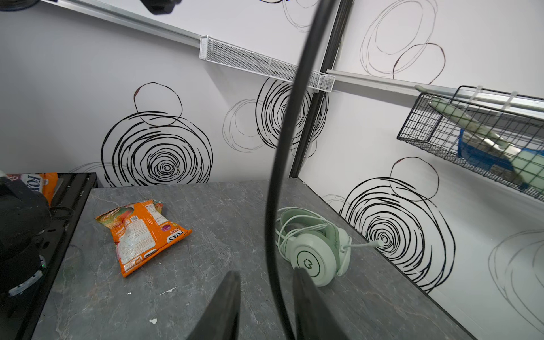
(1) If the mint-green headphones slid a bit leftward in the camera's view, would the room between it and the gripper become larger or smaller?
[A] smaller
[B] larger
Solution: [A] smaller
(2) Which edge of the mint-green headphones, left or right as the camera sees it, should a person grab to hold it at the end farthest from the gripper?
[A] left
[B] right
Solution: [B] right
